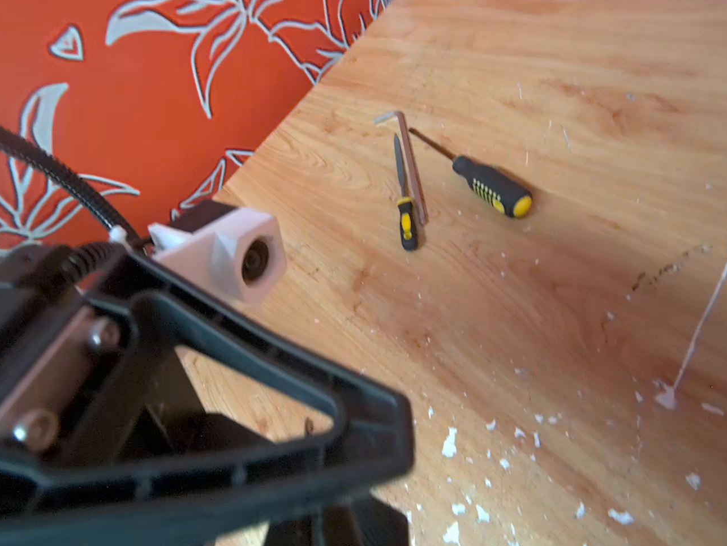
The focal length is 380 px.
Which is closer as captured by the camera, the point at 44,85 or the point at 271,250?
the point at 271,250

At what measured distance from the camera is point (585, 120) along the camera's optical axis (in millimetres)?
403

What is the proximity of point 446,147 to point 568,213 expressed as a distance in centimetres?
15.0

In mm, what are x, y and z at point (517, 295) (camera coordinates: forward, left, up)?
(345, -127, -17)

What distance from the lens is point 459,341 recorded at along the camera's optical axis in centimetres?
34.4

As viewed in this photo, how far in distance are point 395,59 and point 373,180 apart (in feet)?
0.746

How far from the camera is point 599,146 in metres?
0.384

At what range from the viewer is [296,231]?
480mm

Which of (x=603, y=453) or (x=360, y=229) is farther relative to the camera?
(x=360, y=229)

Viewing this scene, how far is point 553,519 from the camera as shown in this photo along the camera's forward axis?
0.271 meters

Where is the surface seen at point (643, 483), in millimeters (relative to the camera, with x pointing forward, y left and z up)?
(266, -167, -119)

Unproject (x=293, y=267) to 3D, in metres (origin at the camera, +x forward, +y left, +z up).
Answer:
(0.453, 0.087, 0.008)

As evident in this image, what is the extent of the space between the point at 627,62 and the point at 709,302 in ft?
0.827

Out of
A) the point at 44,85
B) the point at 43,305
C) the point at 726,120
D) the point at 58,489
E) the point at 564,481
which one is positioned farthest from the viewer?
the point at 44,85

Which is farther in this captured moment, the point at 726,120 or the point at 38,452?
the point at 726,120

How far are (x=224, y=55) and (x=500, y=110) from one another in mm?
413

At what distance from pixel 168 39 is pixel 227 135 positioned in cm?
15.9

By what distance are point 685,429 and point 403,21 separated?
0.602 metres

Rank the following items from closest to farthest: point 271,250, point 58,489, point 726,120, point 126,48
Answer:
point 58,489, point 271,250, point 726,120, point 126,48

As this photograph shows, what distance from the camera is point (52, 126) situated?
445 mm

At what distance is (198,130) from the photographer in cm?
58.1

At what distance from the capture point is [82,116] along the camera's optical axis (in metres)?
0.464

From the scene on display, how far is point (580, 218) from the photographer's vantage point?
14.11 inches
